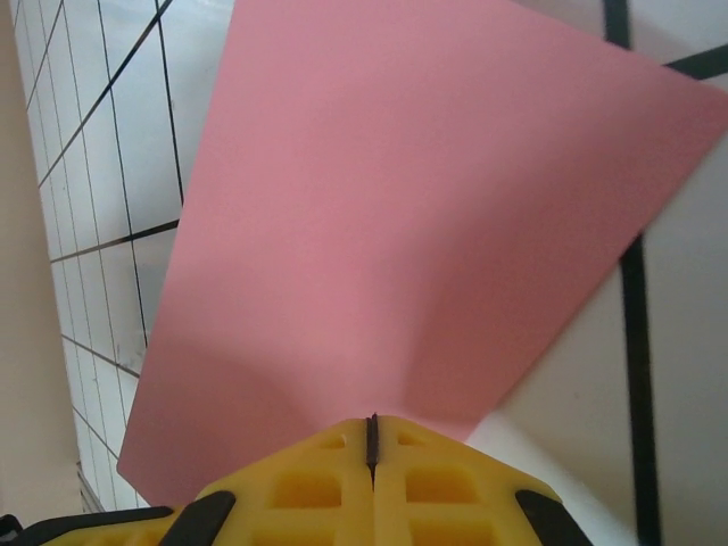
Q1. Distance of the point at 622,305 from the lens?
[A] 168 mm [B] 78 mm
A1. [B] 78 mm

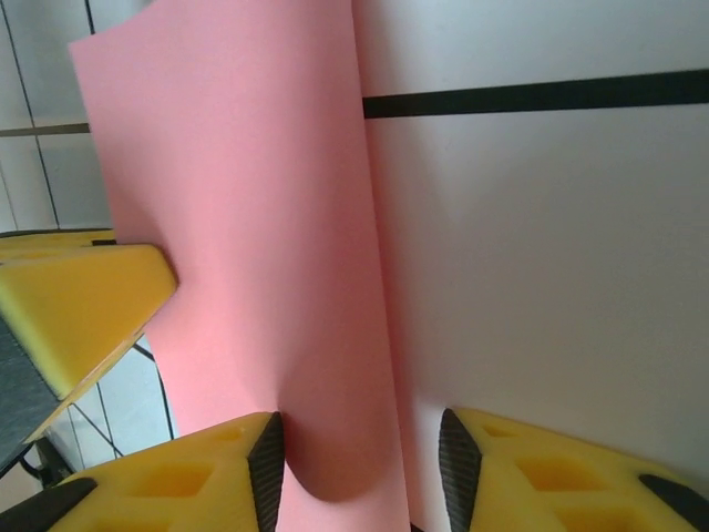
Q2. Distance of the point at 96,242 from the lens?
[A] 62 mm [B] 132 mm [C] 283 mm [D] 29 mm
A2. [B] 132 mm

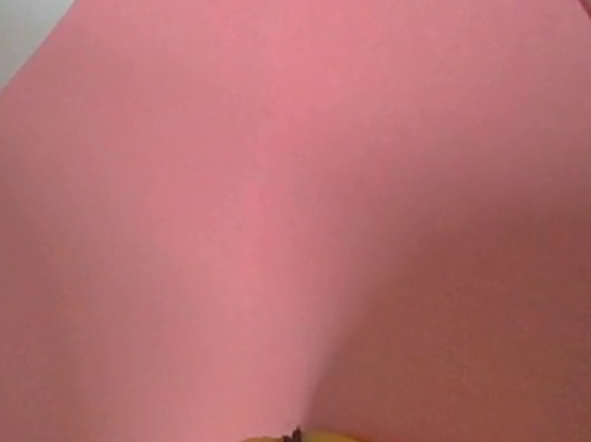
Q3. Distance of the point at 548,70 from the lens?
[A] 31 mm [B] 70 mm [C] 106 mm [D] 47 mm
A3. [B] 70 mm

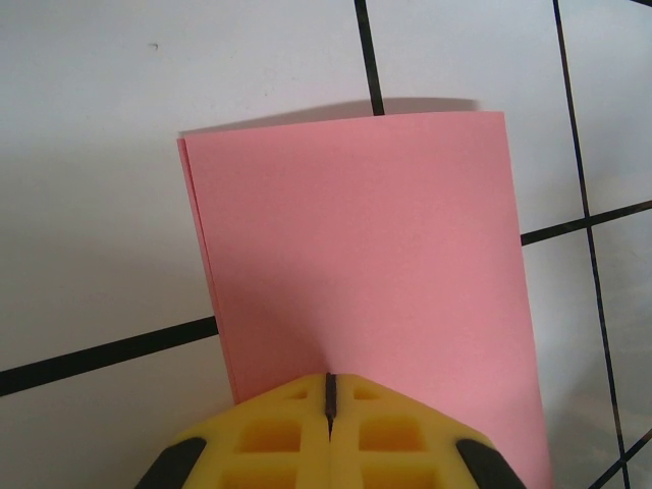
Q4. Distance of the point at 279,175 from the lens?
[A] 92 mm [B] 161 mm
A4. [A] 92 mm

